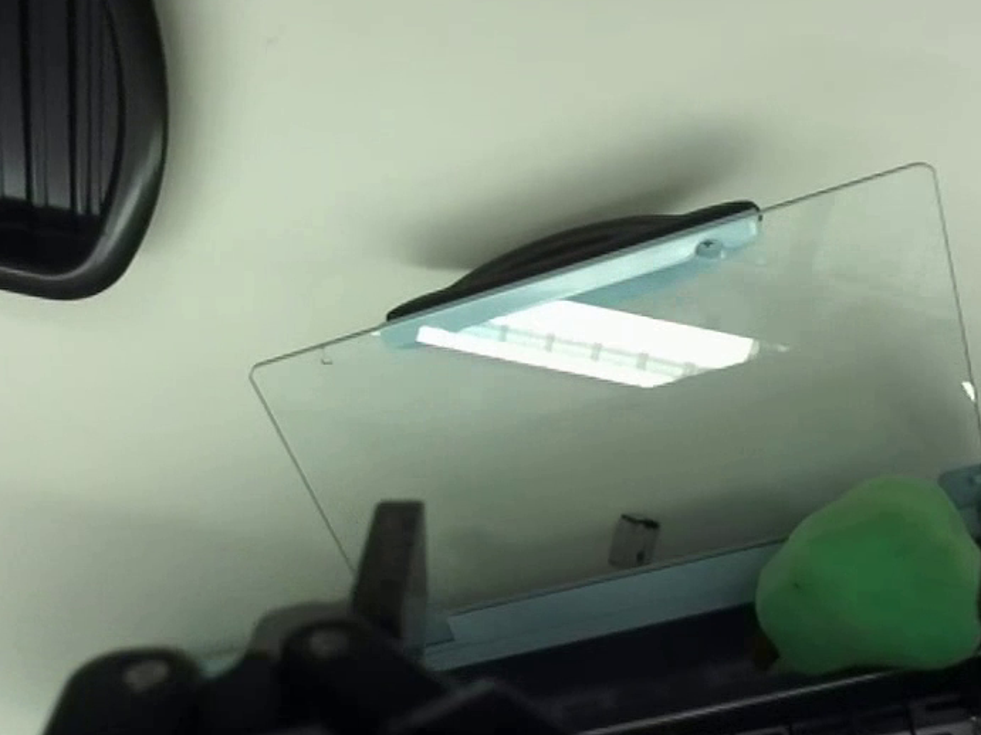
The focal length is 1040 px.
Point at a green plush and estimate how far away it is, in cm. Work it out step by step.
Location: (869, 581)
Opposite edges: (864, 482), (872, 665)
Size in pixels = sqrt((872 - 864)^2 + (665 - 482)^2) = 183 px
True size ≈ 6.3 cm
Distance from the camera = focal length * true size / size in pixels = 1040 * 6.3 / 183 = 35.8 cm
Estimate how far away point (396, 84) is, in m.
0.375
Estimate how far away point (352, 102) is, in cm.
38.0
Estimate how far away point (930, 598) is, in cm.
33.2
